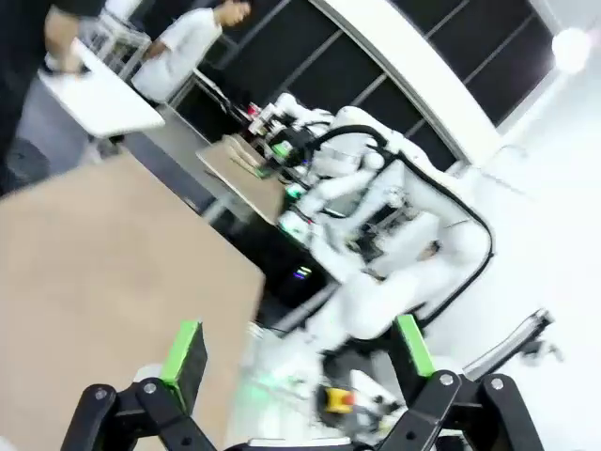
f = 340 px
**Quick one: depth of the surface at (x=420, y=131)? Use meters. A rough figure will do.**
4.78

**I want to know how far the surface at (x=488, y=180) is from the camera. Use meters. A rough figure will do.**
4.22

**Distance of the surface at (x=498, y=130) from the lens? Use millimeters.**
4501

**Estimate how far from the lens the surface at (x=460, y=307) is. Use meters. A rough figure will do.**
3.17

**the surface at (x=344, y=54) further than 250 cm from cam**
yes

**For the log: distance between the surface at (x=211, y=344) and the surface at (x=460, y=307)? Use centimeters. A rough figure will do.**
316

